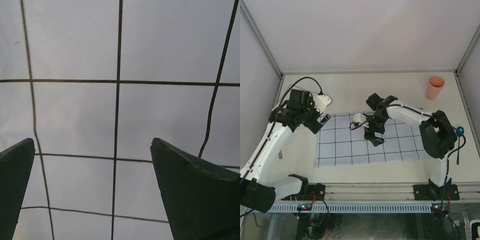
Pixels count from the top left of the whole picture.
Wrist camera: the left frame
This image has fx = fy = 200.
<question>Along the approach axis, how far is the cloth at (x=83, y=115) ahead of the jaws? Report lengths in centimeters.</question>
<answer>4.7 centimeters</answer>
